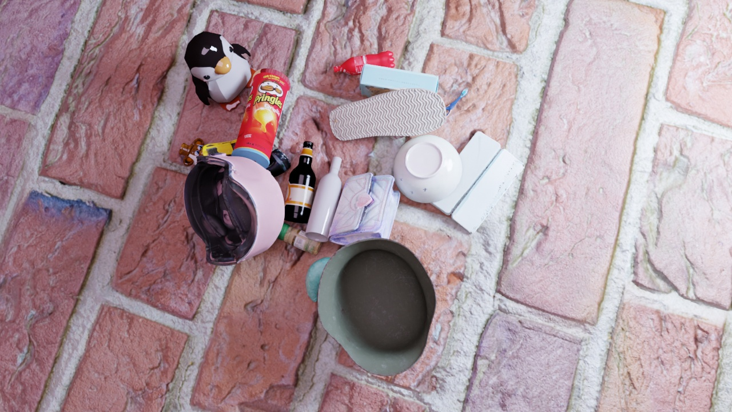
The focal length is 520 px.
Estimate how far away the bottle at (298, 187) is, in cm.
116.8
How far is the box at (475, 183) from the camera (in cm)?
116.0
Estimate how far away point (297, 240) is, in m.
1.135
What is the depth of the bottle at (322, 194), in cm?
115.2
